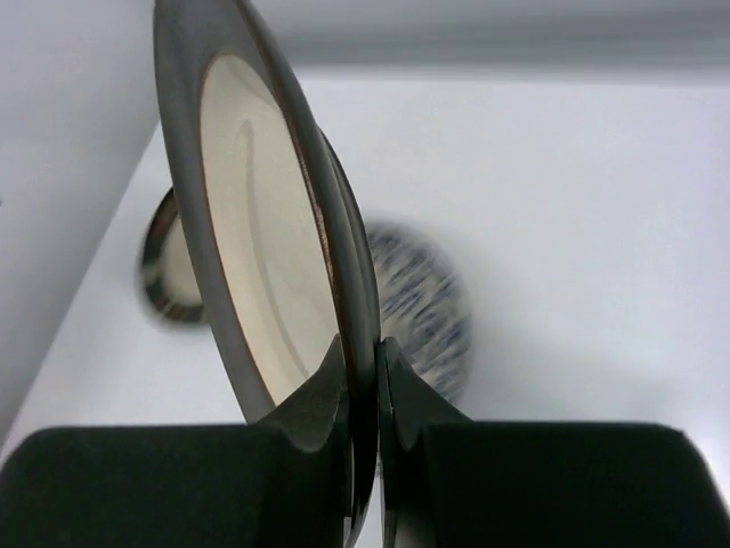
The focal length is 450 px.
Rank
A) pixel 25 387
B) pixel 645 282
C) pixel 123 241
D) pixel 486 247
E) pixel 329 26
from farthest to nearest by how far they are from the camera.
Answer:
pixel 25 387 → pixel 123 241 → pixel 329 26 → pixel 486 247 → pixel 645 282

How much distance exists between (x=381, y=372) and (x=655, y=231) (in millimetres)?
295

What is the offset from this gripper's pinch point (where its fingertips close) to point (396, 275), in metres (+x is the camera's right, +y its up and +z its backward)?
(0.023, 0.025, -0.250)

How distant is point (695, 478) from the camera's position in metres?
0.031

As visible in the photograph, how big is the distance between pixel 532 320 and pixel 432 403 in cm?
27.3

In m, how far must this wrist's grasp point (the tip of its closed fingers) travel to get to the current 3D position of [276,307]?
0.081

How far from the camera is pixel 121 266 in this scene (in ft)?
2.095

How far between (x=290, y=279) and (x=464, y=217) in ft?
0.767

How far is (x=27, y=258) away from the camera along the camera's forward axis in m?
0.691

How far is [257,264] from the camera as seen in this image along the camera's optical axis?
0.221m

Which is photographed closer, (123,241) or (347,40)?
(347,40)

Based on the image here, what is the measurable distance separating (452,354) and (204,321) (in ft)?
0.945

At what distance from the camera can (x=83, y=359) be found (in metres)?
0.616

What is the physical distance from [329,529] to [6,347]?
0.850 metres

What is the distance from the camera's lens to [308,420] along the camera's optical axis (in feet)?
0.261

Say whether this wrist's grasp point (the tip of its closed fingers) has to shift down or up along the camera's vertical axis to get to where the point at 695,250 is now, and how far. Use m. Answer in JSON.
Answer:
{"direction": "up", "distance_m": 0.041}

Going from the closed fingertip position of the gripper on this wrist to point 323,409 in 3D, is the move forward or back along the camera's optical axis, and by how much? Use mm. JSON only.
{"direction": "back", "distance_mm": 64}

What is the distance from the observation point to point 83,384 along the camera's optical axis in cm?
59.8

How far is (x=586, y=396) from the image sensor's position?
30.7cm

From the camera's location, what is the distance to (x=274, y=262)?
20.7cm

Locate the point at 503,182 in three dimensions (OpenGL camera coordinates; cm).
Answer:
(11.2, 8.4, -38.7)

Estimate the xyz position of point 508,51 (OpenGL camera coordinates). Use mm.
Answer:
(130, 220, -431)

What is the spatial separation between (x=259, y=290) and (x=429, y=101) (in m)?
0.315

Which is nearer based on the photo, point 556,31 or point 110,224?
point 556,31

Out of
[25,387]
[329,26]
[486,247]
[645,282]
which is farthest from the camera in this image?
[25,387]

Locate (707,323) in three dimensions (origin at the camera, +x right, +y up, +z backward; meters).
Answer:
(0.216, -0.028, -0.286)
